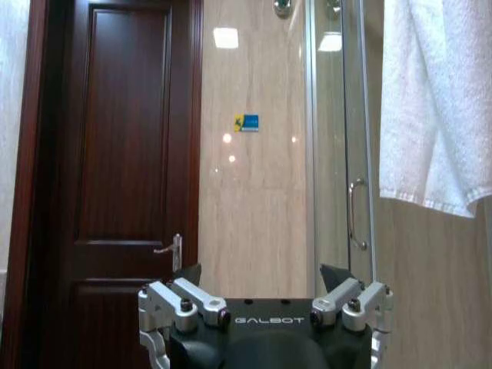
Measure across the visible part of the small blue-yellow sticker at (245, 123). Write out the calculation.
Actual span ~ 11.3 cm
Edge pixels: (234, 123), (258, 123)
Span in the image = 258 - 234 = 24 px
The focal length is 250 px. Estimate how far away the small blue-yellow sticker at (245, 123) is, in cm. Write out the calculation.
Depth = focal length * actual span / span in the image = 250 * 11.3 / 24 = 117.7 cm
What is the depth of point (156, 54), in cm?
130.4
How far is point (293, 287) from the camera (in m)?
1.120
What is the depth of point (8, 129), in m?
1.143
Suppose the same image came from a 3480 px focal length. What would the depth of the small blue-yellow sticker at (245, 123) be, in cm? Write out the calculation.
Depth = focal length * actual span / span in the image = 3480 * 11.3 / 24 = 1638.5 cm
